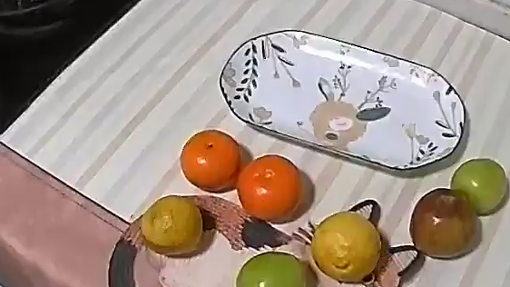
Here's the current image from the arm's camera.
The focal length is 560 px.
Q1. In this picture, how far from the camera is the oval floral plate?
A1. 24.7 inches.

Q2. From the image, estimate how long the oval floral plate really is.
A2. 11.0 inches.

